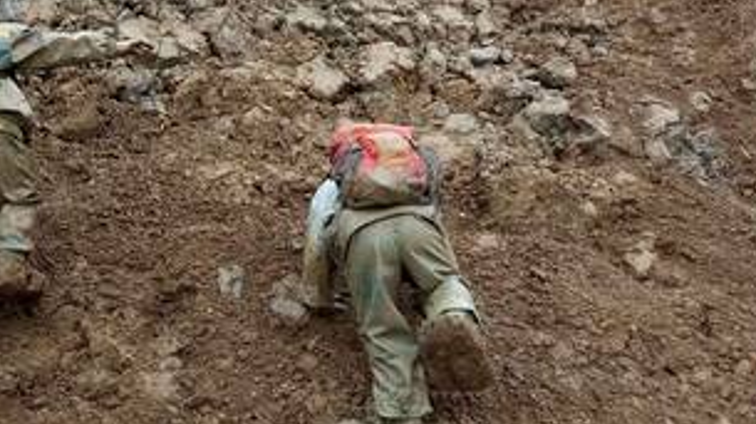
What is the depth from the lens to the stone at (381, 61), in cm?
802.3
